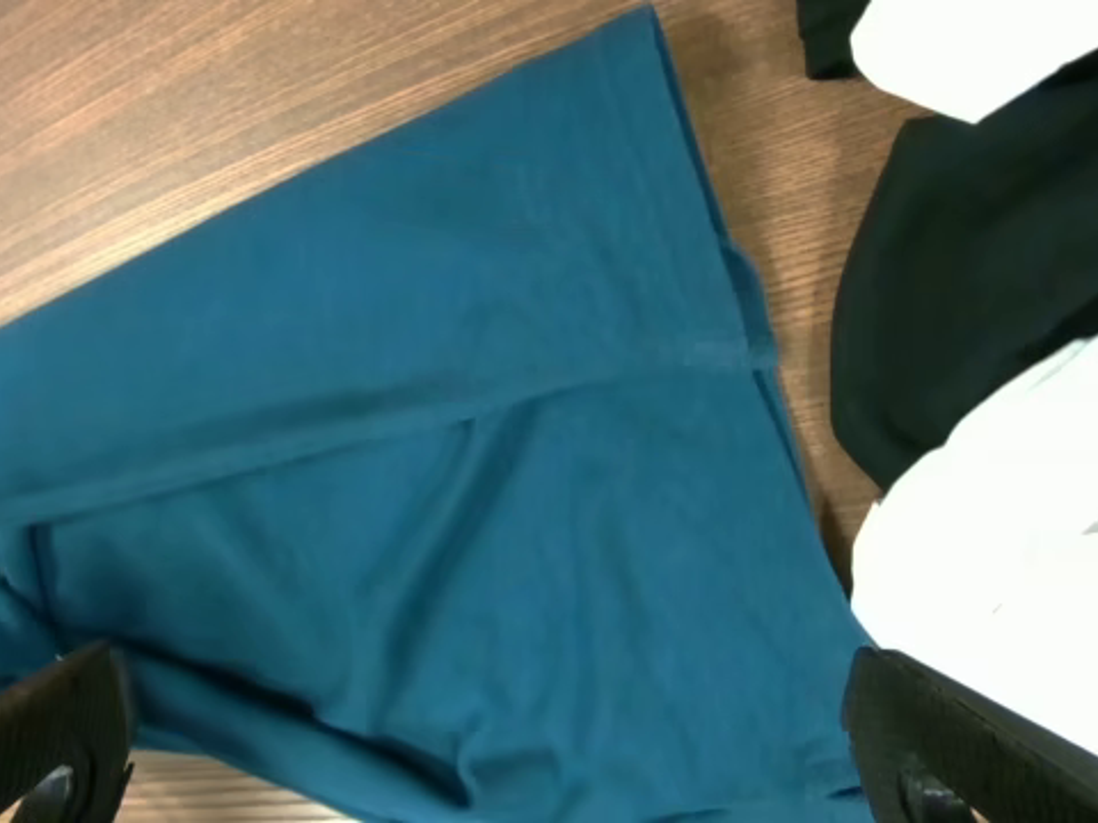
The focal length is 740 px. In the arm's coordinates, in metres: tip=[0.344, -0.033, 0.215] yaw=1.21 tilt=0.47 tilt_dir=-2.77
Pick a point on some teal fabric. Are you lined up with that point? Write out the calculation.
Teal fabric: pixel (367, 458)
Going straight down, the gripper lands at: (684, 452)
Offset right in the picture ~ -0.150 m
Offset up in the picture ~ -0.011 m
Picture right, in the arm's axes = (cos(yaw), sin(yaw)) = (cos(1.21), sin(1.21)) = (0.353, 0.936)
Picture up, in the arm's axes = (-sin(yaw), cos(yaw)) = (-0.936, 0.353)
Move = offset right * picture right + offset up * picture up = -0.150 * (0.353, 0.936) + (-0.011) * (-0.936, 0.353) = (-0.043, -0.144) m
Goal = tip + move = (0.344, -0.033) + (-0.043, -0.144) = (0.301, -0.177) m
Length of the move = sqrt((-0.043)**2 + (-0.144)**2) = 0.150 m
Lined up (within 0.02 m)? 0.150 >= 0.02, so no
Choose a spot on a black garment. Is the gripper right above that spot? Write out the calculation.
Black garment: pixel (820, 42)
Going straight down, the gripper lands at: (684, 452)
Offset right in the picture ~ 0.046 m
Offset up in the picture ~ 0.151 m
Picture right, in the arm's axes = (cos(yaw), sin(yaw)) = (cos(1.21), sin(1.21)) = (0.353, 0.936)
Picture up, in the arm's axes = (-sin(yaw), cos(yaw)) = (-0.936, 0.353)
Move = offset right * picture right + offset up * picture up = 0.046 * (0.353, 0.936) + 0.151 * (-0.936, 0.353) = (-0.125, 0.096) m
Goal = tip + move = (0.344, -0.033) + (-0.125, 0.096) = (0.219, 0.063) m
Length of the move = sqrt((-0.125)**2 + 0.096**2) = 0.158 m
Lined up (within 0.02 m)? 0.158 >= 0.02, so no
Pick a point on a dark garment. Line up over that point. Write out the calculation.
Dark garment: pixel (1044, 206)
Going straight down, the gripper lands at: (684, 452)
Offset right in the picture ~ 0.109 m
Offset up in the picture ~ 0.086 m
Picture right, in the arm's axes = (cos(yaw), sin(yaw)) = (cos(1.21), sin(1.21)) = (0.353, 0.936)
Picture up, in the arm's axes = (-sin(yaw), cos(yaw)) = (-0.936, 0.353)
Move = offset right * picture right + offset up * picture up = 0.109 * (0.353, 0.936) + 0.086 * (-0.936, 0.353) = (-0.042, 0.132) m
Goal = tip + move = (0.344, -0.033) + (-0.042, 0.132) = (0.302, 0.099) m
Length of the move = sqrt((-0.042)**2 + 0.132**2) = 0.139 m
Lined up already (within 0.02 m)? 0.139 >= 0.02, so no
